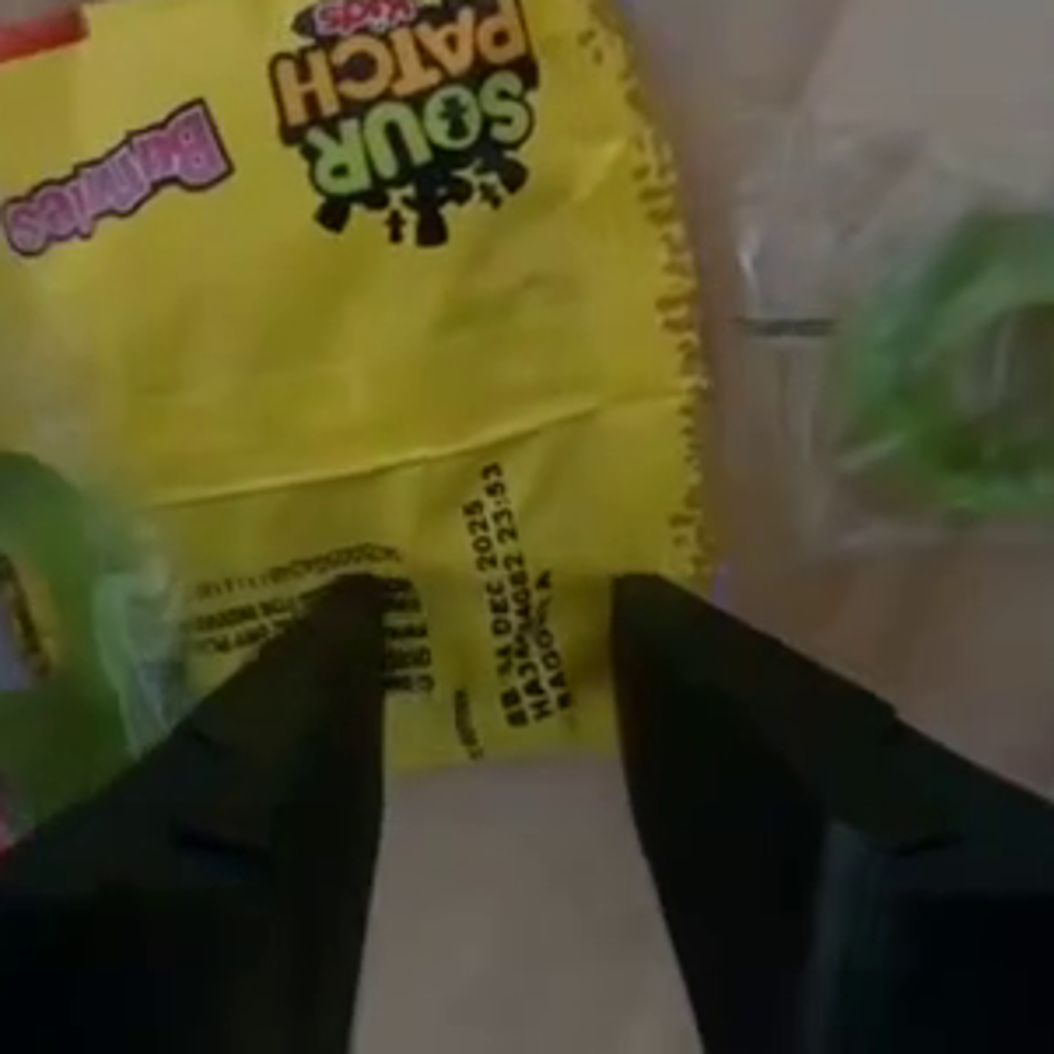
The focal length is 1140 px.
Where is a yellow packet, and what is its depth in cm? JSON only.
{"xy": [337, 288], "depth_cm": 9.8}
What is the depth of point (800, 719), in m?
0.074
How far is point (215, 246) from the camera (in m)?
0.099
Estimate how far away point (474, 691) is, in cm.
10.6
